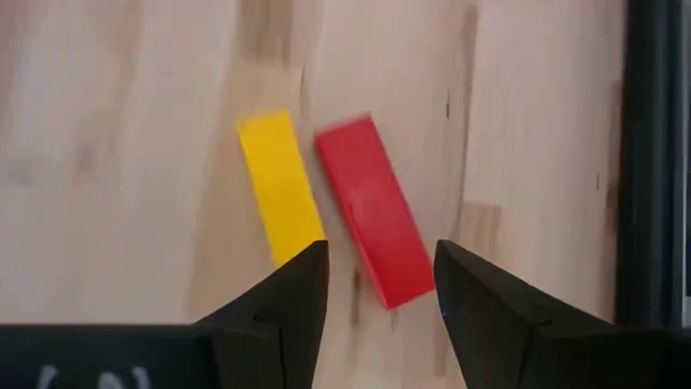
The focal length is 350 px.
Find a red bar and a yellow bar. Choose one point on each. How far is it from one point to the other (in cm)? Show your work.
Red bar: at (376, 224), depth: about 16.3 cm
Yellow bar: at (281, 185), depth: about 15.8 cm
Difference across the image: about 4.7 cm
Depth difference = 16.3 - 15.8 = 0.5 cm
Distance = sqrt(difference across the image^2 + depth difference^2) = sqrt(4.7^2 + 0.5^2) = 4.7 cm
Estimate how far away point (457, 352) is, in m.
0.089
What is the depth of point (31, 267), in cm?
15.2
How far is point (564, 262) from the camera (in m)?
0.193
